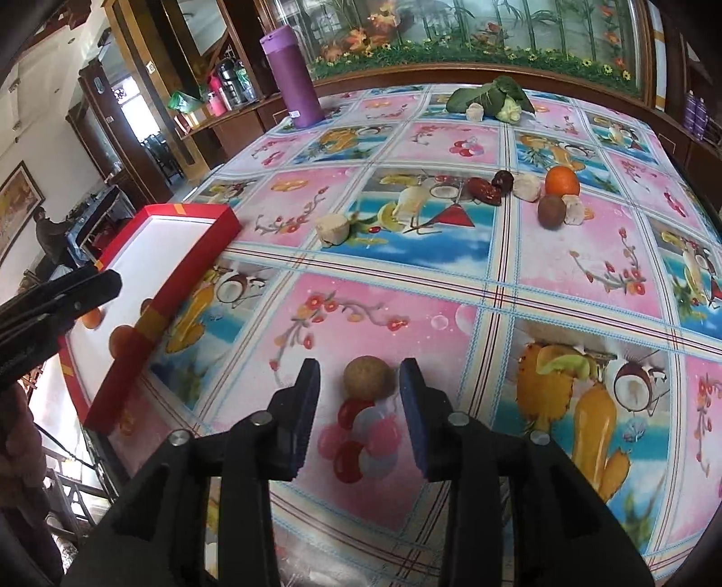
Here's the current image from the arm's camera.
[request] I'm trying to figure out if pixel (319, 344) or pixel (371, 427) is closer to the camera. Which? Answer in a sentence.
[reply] Pixel (371, 427) is closest.
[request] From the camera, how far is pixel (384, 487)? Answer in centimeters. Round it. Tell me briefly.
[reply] 10 centimeters from the camera.
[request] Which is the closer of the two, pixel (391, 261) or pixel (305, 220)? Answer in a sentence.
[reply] It's pixel (391, 261).
